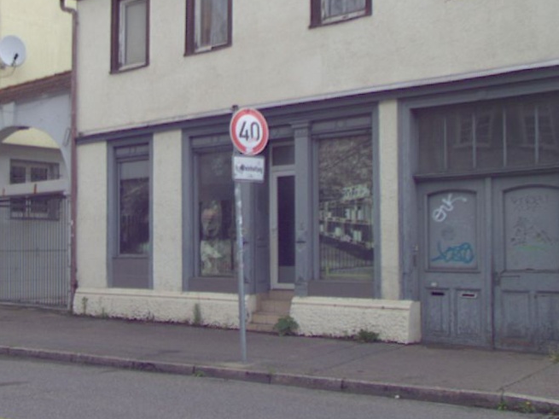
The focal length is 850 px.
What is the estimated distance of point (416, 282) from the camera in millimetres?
12833

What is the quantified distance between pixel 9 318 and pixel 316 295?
705 centimetres

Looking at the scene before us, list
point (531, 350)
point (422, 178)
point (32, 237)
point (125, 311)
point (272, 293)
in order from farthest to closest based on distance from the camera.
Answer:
point (32, 237) → point (125, 311) → point (272, 293) → point (422, 178) → point (531, 350)

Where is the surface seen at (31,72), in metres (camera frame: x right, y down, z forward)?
(-6.41, -3.50, 21.47)

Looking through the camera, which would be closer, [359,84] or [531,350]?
[531,350]

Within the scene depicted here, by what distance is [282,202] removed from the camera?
1495 cm

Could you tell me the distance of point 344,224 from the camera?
44.9 ft

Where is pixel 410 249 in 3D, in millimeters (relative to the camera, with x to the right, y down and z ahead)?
(1816, 563, 12856)

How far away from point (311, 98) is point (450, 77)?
88.1 inches

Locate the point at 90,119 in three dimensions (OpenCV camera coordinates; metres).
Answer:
(-3.82, -1.78, 16.92)

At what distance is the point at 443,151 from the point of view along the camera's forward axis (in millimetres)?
14004

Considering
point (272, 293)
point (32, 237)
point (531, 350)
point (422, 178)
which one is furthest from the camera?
point (32, 237)

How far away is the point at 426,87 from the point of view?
12636 mm

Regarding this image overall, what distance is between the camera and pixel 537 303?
12.0m

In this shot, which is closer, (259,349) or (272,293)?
(259,349)

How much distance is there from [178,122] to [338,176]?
3356mm

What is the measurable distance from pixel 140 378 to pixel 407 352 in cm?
397

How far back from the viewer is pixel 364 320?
42.7 feet

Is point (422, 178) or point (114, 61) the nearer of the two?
point (422, 178)

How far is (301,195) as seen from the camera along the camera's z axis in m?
13.9

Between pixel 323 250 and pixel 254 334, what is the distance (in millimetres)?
1744

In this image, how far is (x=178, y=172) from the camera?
15.4 meters

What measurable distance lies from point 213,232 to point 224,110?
2093 mm
